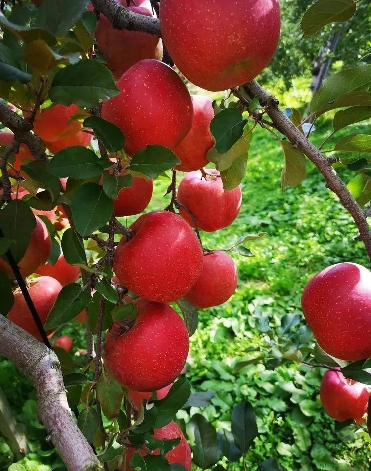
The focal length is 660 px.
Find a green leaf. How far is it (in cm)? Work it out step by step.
Location: (83, 84)
Endpoints: (50, 88), (114, 80)
Size in the image = sqrt((114 - 50)**2 + (88 - 80)**2) = 64 px
Physical size ~ 5.5 cm
Distance from the camera = focal length * physical size / size in the image = 660 * 5.5 / 64 = 56.7 cm
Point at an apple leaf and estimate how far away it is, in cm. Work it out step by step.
Location: (68, 305)
Endpoints: (45, 329), (82, 289)
Size in the image = sqrt((82 - 45)**2 + (329 - 289)**2) = 54 px
Physical size ~ 5.4 cm
Distance from the camera = focal length * physical size / size in the image = 660 * 5.4 / 54 = 66.0 cm
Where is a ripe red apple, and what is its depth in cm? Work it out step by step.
Location: (150, 106)
Endpoints: (147, 60), (152, 144)
Size in the image = sqrt((152 - 147)**2 + (144 - 60)**2) = 84 px
Physical size ~ 8.2 cm
Distance from the camera = focal length * physical size / size in the image = 660 * 8.2 / 84 = 64.4 cm
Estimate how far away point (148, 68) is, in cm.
65.2
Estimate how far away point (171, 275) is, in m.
0.679
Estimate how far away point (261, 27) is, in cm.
59.4
